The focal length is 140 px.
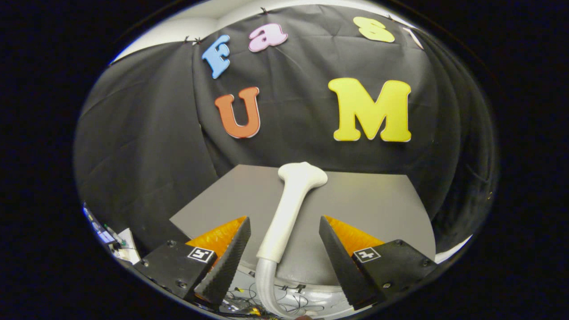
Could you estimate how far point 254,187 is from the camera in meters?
0.350

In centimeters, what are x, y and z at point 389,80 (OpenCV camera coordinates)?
(43.3, -38.7, 38.0)

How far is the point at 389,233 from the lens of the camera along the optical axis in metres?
0.152

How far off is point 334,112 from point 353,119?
0.086 metres

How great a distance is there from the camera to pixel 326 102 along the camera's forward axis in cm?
53.8

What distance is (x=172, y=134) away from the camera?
1.864ft

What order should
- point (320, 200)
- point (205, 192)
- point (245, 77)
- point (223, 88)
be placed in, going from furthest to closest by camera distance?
point (223, 88), point (245, 77), point (205, 192), point (320, 200)

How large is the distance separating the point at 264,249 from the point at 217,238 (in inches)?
3.18

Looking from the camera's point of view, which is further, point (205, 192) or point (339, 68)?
point (339, 68)

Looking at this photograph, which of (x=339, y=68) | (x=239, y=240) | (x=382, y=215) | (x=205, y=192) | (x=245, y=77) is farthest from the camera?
(x=245, y=77)

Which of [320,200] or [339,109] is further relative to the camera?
[339,109]

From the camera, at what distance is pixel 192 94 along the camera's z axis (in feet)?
2.076

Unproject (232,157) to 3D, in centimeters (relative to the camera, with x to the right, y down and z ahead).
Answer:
(-29.3, -1.7, 78.3)

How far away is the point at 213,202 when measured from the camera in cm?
29.0

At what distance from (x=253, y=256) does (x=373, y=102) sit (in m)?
0.660

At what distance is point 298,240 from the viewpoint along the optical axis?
186 mm

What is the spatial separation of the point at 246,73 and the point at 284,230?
0.735m

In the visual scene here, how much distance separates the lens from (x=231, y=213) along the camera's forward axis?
0.833 feet

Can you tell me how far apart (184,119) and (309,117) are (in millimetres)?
666

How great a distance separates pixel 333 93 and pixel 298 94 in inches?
5.93

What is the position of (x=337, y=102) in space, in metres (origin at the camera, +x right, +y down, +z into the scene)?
(0.215, -0.274, 0.523)

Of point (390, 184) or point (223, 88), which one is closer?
point (390, 184)

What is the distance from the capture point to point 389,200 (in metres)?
0.227
